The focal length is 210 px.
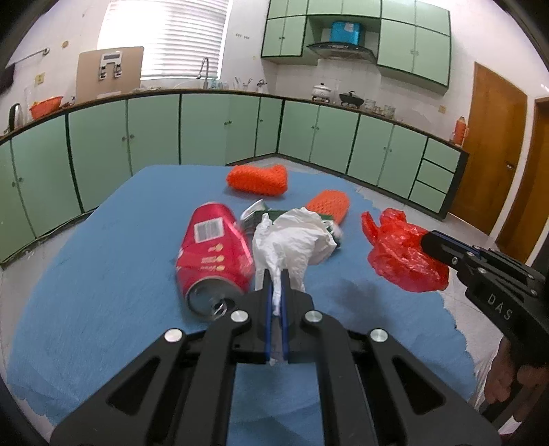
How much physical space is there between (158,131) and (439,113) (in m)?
2.875

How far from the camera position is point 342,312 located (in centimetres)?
20.0

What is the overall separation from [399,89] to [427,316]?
2.720m

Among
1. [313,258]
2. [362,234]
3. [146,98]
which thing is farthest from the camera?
[146,98]

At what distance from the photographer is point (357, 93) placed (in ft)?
7.063

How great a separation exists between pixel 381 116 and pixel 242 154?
1489 mm

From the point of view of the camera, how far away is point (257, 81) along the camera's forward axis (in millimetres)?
2381

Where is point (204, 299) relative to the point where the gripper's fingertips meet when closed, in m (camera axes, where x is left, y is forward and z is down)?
(0.062, 0.034, 0.029)

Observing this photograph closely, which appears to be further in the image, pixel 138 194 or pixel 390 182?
pixel 390 182

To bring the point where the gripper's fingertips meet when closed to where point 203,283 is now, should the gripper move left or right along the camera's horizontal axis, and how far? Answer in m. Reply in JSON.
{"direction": "left", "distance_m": 0.059}

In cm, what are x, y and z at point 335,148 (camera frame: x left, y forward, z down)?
(-63.5, 213.2, -83.4)

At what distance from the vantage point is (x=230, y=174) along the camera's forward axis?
388 mm

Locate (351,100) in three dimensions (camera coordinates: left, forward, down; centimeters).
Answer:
(-84.1, 195.1, -140.2)

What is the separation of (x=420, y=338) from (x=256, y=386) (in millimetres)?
175

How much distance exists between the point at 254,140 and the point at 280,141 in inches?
18.56

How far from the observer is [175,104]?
124.2cm

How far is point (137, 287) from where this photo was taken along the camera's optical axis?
0.187m

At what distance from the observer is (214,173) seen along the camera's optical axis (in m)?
0.478

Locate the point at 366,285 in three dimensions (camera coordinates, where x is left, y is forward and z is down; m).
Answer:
(-0.110, 0.235, 0.074)

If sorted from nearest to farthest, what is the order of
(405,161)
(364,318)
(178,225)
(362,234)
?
1. (364,318)
2. (178,225)
3. (362,234)
4. (405,161)

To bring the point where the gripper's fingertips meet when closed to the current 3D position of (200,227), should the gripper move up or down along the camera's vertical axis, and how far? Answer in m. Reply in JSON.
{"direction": "up", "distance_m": 0.032}

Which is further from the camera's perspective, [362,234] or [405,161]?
[405,161]

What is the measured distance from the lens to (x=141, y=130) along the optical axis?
3.705 ft

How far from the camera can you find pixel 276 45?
200.6cm

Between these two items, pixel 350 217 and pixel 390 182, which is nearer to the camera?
pixel 350 217

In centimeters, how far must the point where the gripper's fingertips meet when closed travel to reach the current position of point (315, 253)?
3.1

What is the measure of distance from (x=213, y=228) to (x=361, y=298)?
185mm
